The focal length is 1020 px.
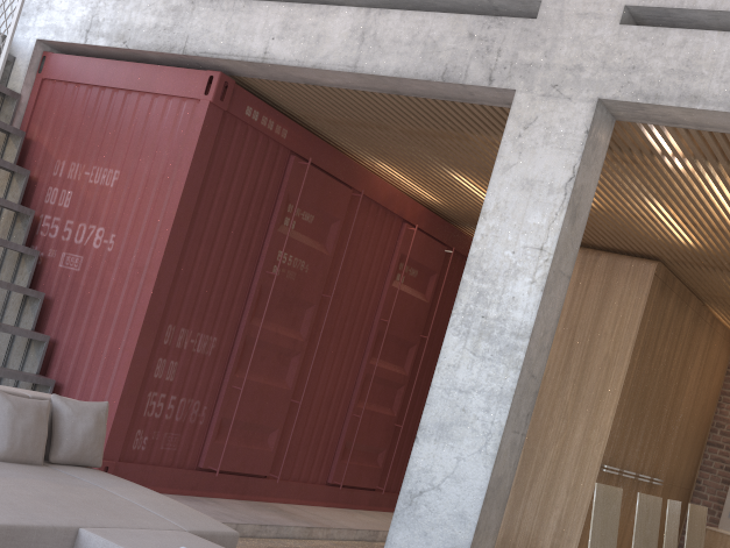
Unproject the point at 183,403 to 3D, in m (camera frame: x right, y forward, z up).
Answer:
(-1.39, 7.86, -0.99)

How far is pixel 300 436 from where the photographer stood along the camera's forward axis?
9.19 m

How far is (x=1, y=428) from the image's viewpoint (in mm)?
5064

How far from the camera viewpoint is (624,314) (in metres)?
9.46

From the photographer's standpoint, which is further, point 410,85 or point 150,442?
point 150,442

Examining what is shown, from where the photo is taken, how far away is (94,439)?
18.1 feet

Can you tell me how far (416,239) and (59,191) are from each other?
3.49 meters

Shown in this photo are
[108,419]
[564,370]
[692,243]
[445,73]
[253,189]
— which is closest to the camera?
[445,73]

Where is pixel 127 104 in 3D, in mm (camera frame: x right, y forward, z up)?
(-1782, 7979, 1268)

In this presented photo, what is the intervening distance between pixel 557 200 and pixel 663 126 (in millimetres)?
838

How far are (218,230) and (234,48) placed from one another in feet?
4.45

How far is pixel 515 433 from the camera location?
5748 millimetres

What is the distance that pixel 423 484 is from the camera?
578 cm

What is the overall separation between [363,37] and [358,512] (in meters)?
5.01

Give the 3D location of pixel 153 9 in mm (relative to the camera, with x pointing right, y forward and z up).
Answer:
(-1561, 7896, 1946)

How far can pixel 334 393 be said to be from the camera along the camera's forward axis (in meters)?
9.52

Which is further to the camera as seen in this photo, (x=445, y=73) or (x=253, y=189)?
(x=253, y=189)

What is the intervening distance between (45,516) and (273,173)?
449 cm

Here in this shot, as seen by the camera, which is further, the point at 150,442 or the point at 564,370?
the point at 564,370

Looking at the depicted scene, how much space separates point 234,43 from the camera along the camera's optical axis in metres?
7.38

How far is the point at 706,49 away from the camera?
219 inches

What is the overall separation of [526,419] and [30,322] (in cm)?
397

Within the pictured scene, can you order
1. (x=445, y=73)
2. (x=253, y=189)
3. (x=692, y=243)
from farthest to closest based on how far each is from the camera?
1. (x=692, y=243)
2. (x=253, y=189)
3. (x=445, y=73)
